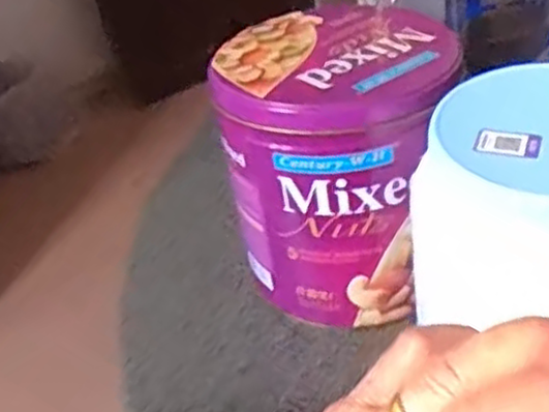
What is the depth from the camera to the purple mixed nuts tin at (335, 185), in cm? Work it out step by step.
Opposite edges: (335, 6), (335, 327)
Real size across the view ≈ 20.8 cm
Size in pixels = 327 - 6 = 321 px
Focal length ≈ 760 px
Depth = focal length · real size / size in pixels = 760 · 20.8 / 321 = 49.2 cm
